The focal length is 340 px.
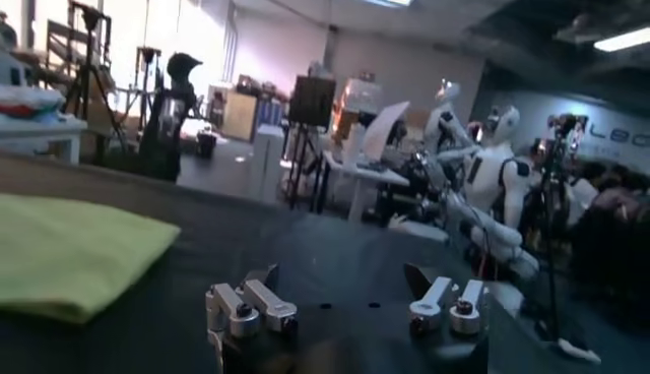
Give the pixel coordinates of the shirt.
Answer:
(70, 254)

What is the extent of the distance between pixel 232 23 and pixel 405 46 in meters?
2.618

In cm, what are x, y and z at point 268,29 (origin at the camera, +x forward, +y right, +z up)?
(497.0, -86.9, 242.9)

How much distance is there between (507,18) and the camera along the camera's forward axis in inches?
183.83

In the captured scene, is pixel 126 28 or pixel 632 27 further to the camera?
pixel 126 28

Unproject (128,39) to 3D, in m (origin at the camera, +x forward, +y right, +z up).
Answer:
(4.548, -2.725, 2.108)

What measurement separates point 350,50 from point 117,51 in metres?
3.252

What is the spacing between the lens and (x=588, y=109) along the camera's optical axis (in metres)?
4.765

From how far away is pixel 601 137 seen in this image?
15.593 feet

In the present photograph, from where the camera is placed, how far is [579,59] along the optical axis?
475.3cm

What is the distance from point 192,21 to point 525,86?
4.984 metres

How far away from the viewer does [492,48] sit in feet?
15.958

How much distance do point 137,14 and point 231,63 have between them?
1.343 metres

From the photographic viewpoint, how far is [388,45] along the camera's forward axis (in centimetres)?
501.8

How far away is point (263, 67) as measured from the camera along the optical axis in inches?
197.43

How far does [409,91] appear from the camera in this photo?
5.114 metres
